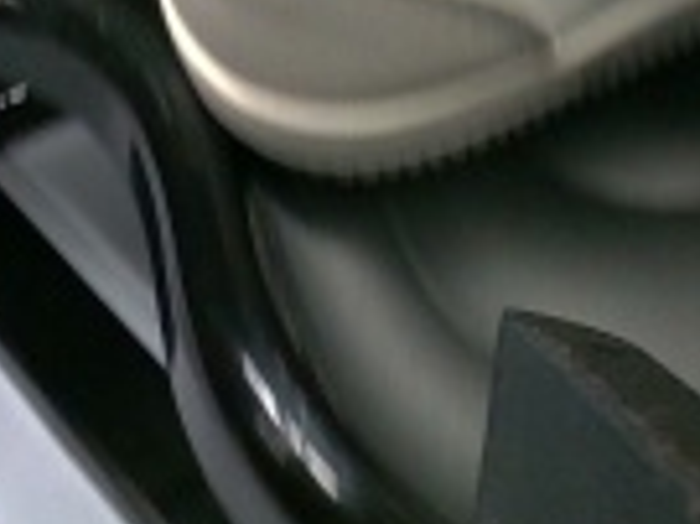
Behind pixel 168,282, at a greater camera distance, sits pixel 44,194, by 140 millimetres.
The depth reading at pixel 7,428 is 256 millimetres.
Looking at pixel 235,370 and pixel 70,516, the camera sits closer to pixel 235,370.
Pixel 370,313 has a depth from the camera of 161 millimetres.
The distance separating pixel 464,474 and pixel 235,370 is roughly 32 millimetres.
